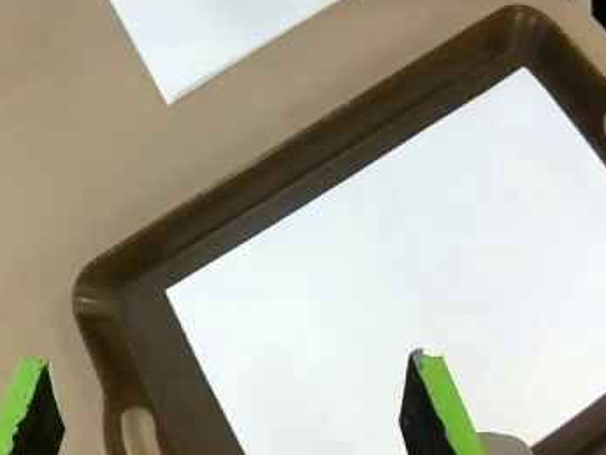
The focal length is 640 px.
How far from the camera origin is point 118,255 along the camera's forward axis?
16.61 inches

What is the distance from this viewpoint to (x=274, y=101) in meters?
0.46

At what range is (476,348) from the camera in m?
0.38

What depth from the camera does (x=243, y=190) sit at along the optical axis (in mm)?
423

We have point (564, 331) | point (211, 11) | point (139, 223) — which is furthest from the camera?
point (211, 11)

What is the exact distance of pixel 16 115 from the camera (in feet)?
1.67

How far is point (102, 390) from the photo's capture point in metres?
0.42

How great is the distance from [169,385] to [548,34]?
351mm

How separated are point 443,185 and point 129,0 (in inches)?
12.43

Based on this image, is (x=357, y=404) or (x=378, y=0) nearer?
(x=357, y=404)

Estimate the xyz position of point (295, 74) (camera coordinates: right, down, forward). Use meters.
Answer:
(-0.004, -0.113, 0.461)

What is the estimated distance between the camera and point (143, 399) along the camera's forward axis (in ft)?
1.34

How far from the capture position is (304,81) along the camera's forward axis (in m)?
0.46

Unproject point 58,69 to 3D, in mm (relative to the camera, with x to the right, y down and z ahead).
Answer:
(-211, -137, 511)

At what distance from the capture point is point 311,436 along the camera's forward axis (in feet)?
1.25

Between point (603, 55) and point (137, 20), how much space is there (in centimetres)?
37.5

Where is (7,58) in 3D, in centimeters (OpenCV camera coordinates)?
(-27.2, -15.5, 53.0)

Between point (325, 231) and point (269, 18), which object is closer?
point (325, 231)

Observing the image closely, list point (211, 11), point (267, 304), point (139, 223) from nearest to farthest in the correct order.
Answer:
1. point (267, 304)
2. point (139, 223)
3. point (211, 11)

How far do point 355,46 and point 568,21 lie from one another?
0.537 ft

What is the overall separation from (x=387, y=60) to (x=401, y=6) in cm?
4.9

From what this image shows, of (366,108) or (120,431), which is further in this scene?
(366,108)

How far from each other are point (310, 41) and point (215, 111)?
0.09 meters
